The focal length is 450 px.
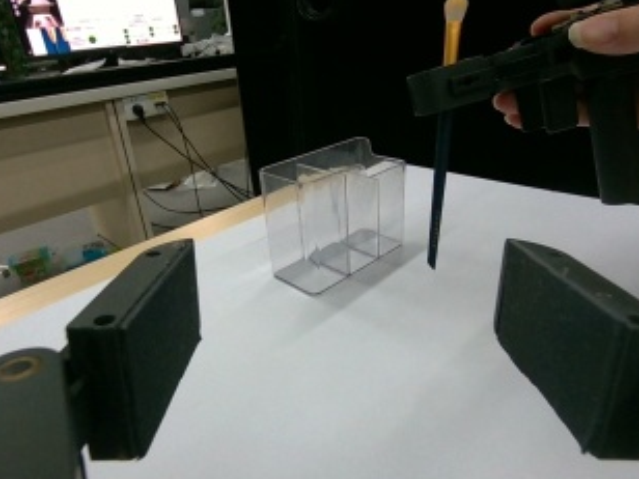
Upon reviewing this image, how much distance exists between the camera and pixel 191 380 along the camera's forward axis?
11.71 inches

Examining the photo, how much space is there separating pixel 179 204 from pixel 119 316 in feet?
6.374

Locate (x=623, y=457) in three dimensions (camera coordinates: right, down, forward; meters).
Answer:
(0.049, 0.035, 0.072)

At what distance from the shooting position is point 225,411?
10.70 inches

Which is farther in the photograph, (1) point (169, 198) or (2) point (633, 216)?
(1) point (169, 198)

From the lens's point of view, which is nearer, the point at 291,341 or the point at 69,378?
the point at 69,378

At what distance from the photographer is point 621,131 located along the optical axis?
258 mm

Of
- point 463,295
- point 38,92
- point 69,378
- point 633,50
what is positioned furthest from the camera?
point 38,92

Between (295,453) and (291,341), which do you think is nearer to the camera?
(295,453)

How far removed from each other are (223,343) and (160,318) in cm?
26.2

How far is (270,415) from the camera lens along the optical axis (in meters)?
0.267

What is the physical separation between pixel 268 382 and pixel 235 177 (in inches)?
63.76

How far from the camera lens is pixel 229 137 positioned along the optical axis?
1778 mm

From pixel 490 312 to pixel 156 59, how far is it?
1.769 metres

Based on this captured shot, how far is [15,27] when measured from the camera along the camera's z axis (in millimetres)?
1480

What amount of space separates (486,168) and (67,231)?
1.888 m

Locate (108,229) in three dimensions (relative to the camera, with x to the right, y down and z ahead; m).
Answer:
(-0.901, -0.044, 1.905)

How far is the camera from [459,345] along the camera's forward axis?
31.3cm

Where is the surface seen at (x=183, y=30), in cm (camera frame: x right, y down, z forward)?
(-53.8, -82.8, 175.6)

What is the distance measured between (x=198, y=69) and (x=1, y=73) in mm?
700

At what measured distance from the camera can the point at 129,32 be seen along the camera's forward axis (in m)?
1.658

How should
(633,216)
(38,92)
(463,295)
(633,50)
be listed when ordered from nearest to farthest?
(633,50), (463,295), (633,216), (38,92)

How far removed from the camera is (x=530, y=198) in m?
0.539
